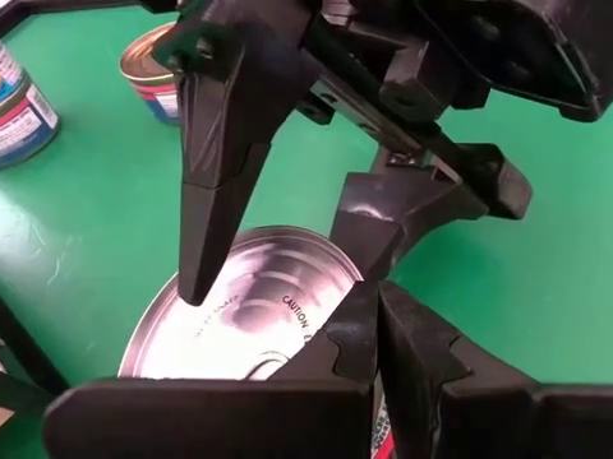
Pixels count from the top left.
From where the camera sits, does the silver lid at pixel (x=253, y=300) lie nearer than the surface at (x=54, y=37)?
Yes.
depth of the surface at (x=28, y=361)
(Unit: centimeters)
Roughly 22.2 centimeters.
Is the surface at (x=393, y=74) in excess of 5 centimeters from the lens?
Yes.
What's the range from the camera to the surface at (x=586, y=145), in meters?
Roughly 0.236 meters.
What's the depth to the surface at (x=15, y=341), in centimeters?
Roughly 23.3 centimeters.
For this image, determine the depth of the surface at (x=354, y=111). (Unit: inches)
Roughly 5.6 inches.
